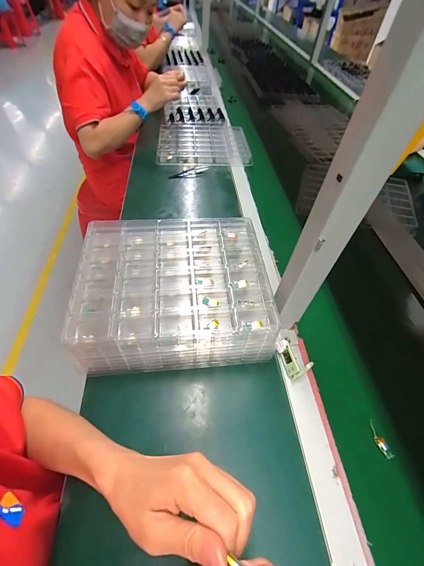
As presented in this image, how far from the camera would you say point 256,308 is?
404 millimetres

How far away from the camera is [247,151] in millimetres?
856

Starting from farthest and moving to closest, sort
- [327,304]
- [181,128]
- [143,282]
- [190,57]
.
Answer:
[190,57] > [181,128] > [327,304] > [143,282]

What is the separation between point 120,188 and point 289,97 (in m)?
0.871

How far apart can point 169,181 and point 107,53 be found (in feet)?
1.382

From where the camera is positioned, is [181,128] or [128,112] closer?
[128,112]

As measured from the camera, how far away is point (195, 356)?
15.80 inches

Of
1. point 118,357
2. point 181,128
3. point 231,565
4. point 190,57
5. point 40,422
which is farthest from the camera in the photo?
point 190,57

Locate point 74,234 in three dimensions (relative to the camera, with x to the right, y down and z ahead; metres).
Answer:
(-0.704, -0.251, 1.387)

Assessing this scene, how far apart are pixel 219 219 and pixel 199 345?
0.784ft

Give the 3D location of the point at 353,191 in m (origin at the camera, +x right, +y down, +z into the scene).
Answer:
(0.140, -0.091, 0.269)

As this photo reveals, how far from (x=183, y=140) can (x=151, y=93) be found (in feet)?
0.495

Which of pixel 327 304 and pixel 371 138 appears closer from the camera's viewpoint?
pixel 371 138

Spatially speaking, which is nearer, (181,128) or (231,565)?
(231,565)

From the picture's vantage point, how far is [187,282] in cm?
44.9

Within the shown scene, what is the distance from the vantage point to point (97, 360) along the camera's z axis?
370mm

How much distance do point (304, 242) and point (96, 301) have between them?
31.0 cm

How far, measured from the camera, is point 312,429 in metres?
0.384

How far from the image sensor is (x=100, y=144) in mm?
766

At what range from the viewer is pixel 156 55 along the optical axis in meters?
1.195

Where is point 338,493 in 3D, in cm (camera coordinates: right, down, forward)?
(15.8, 26.3, 33.8)

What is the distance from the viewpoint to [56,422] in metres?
0.307

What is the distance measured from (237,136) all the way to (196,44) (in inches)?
48.83
